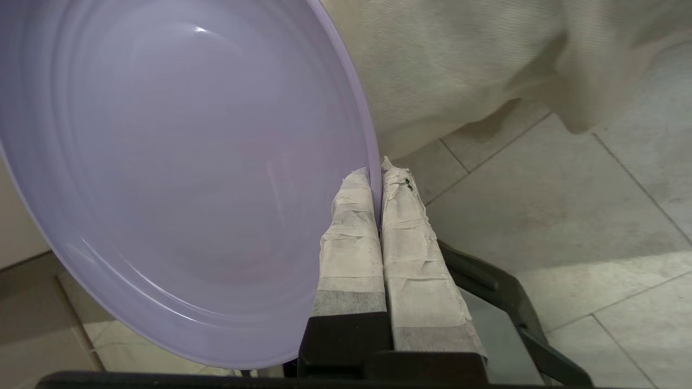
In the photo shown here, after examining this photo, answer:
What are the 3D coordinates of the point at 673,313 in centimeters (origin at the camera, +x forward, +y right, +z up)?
(56.4, 53.3, -19.2)

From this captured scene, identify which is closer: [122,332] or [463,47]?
[463,47]

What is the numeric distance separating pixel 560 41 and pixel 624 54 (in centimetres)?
3.2

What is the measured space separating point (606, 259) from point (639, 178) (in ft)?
0.47

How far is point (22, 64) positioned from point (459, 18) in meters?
0.20

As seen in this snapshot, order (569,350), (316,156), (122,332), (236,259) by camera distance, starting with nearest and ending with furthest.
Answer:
(316,156)
(236,259)
(569,350)
(122,332)

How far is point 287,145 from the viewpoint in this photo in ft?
0.52

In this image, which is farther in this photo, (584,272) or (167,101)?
(584,272)

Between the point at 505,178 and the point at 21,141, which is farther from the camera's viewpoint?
the point at 505,178

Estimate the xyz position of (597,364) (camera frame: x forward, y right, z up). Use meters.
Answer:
(0.635, 0.460, -0.311)

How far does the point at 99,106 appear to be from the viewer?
0.17 metres

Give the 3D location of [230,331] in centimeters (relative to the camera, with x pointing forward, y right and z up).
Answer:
(18.4, -6.2, -7.2)

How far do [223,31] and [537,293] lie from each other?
0.68m

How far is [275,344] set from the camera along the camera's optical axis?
17.1 centimetres

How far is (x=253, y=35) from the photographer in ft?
0.47

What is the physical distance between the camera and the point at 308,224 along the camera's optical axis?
166 millimetres

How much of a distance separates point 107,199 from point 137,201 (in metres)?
0.02

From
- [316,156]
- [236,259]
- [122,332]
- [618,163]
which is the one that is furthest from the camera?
[122,332]

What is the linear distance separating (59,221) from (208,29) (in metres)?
0.13

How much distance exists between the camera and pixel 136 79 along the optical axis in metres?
0.17

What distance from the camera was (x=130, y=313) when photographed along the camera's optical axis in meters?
0.19

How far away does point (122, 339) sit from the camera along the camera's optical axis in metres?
1.27

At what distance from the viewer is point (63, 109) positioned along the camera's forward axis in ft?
0.57
